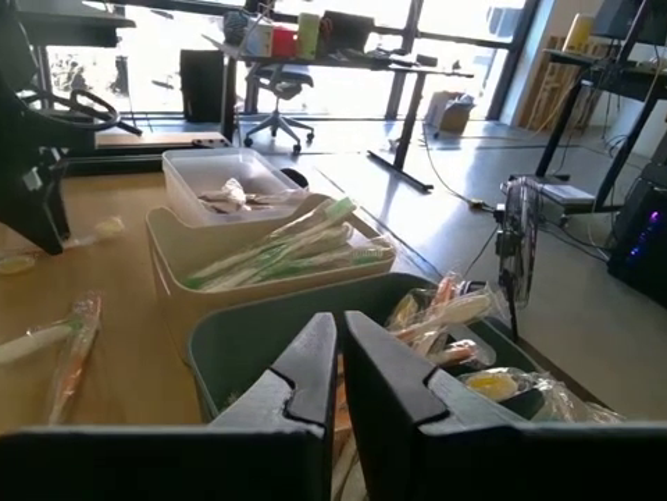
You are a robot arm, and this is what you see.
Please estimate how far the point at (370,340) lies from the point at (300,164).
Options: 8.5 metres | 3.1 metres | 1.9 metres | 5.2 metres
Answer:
3.1 metres
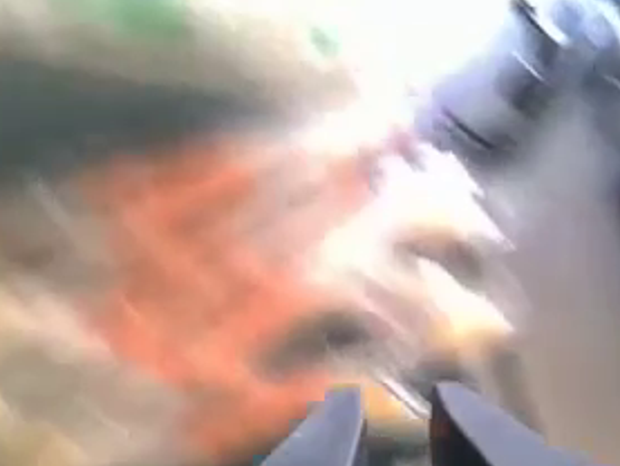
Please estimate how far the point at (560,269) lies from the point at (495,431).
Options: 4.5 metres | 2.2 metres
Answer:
2.2 metres
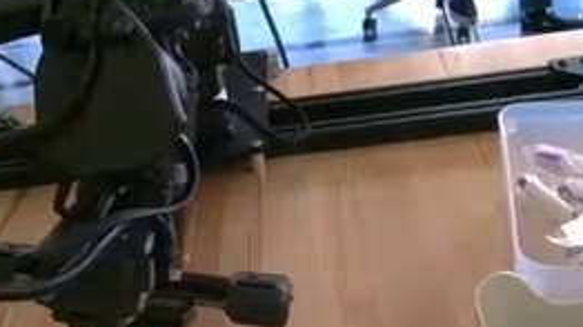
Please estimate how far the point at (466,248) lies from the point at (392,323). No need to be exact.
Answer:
0.1 metres
